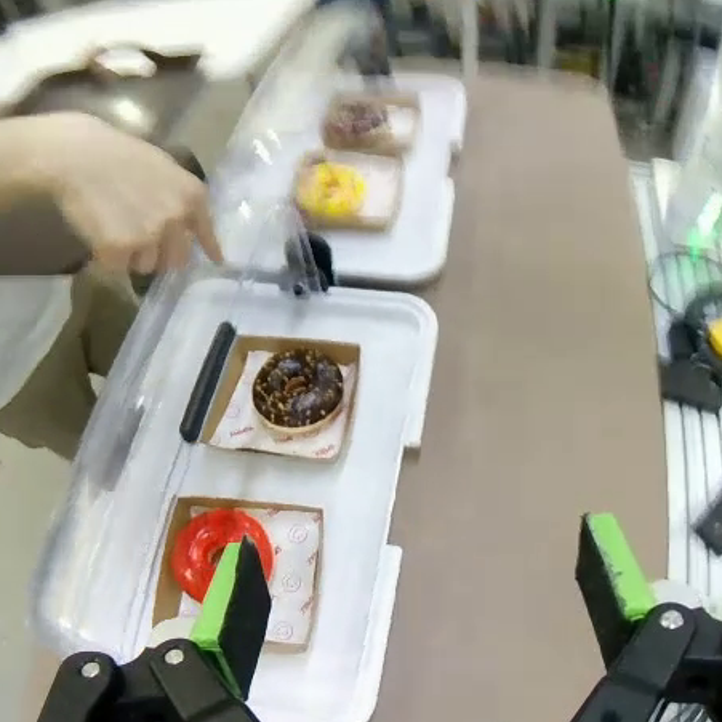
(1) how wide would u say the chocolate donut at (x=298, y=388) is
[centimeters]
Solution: 9.0 centimeters wide.
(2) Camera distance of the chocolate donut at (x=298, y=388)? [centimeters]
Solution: About 57.6 centimeters from the camera.
